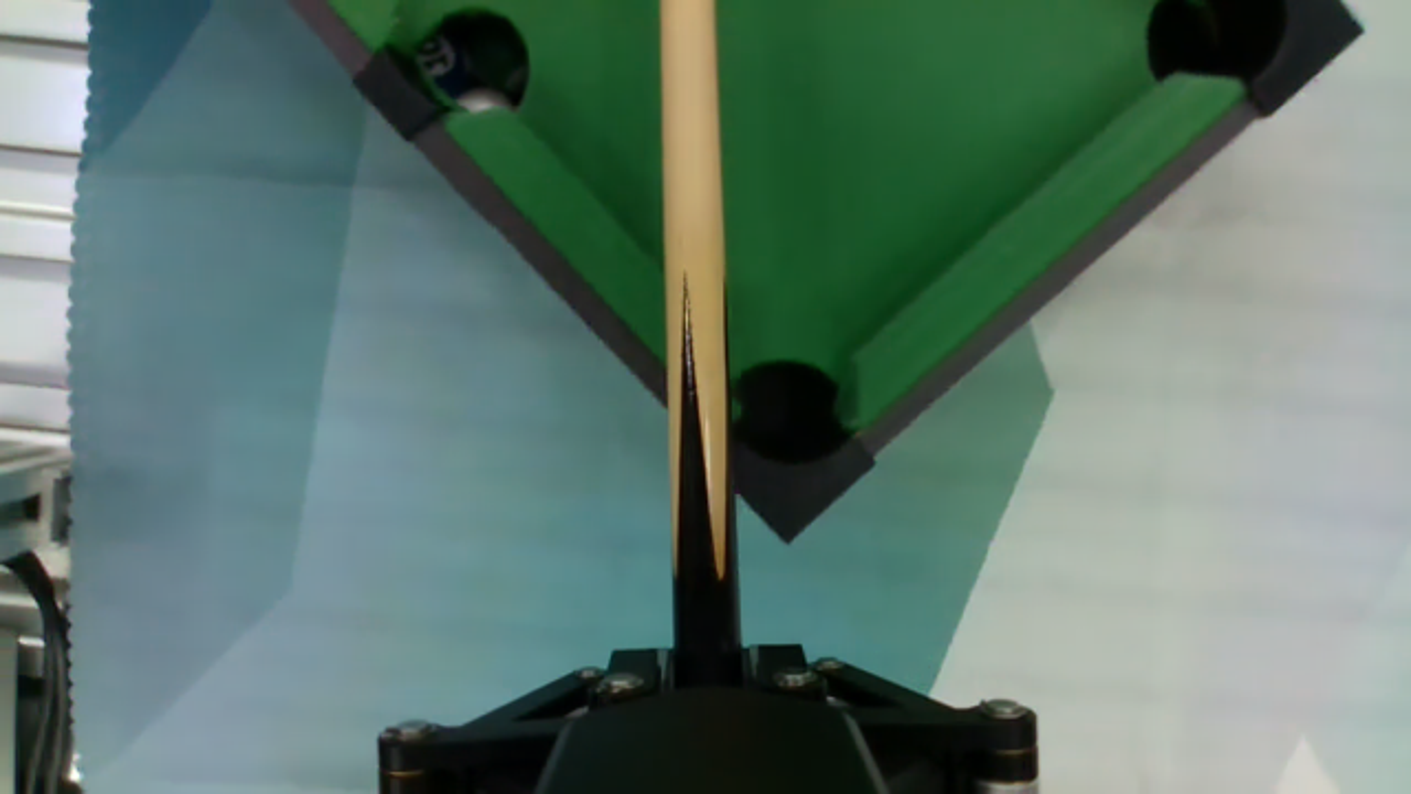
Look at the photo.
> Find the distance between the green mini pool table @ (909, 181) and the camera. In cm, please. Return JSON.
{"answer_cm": 31.8}
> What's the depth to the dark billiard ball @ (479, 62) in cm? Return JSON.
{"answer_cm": 33.6}
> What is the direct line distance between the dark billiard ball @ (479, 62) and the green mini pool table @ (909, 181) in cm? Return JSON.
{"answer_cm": 14.9}
